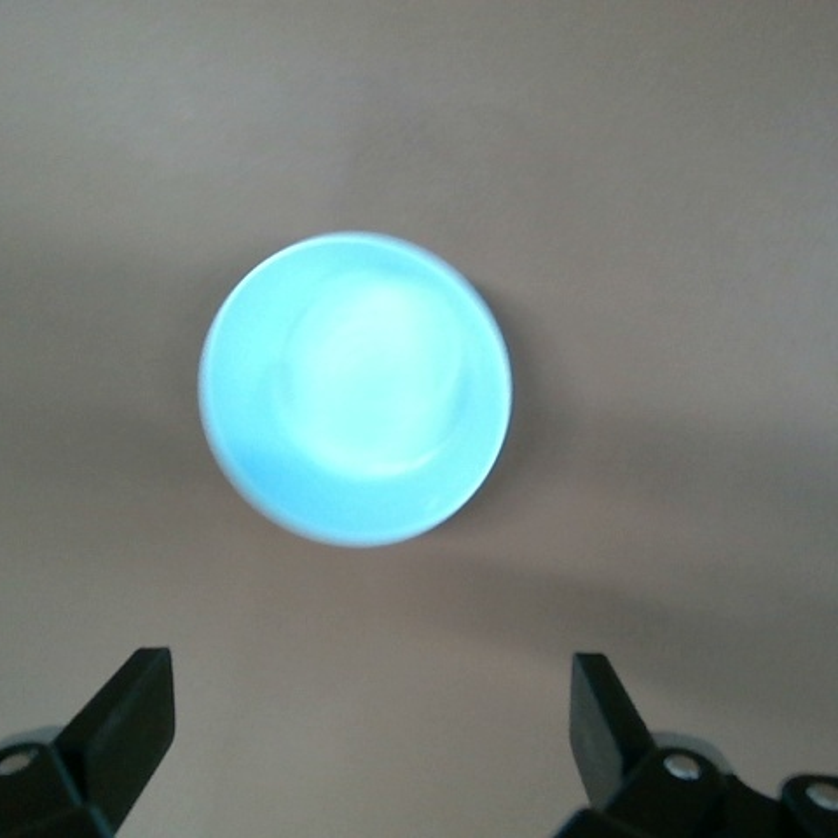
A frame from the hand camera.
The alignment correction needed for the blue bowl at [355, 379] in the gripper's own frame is 1.8 centimetres to the left and 6.2 centimetres up.
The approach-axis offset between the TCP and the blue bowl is 14.2 centimetres.
